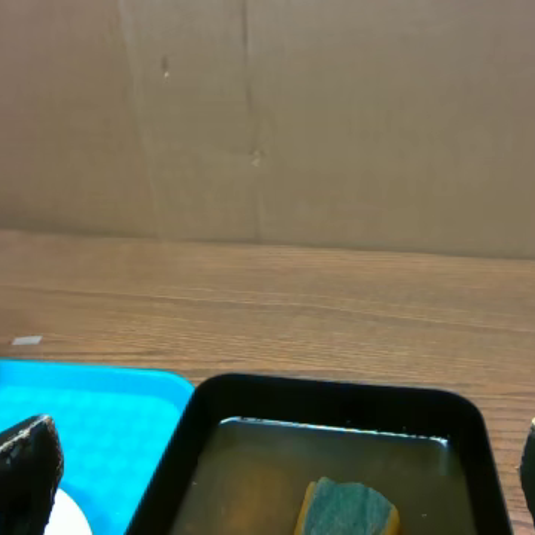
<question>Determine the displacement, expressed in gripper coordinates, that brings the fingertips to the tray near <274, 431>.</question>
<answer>It's 1.1 centimetres to the left, 17.7 centimetres down and 18.9 centimetres forward in the gripper's frame.</answer>
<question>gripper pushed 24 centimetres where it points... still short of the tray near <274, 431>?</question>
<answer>no</answer>
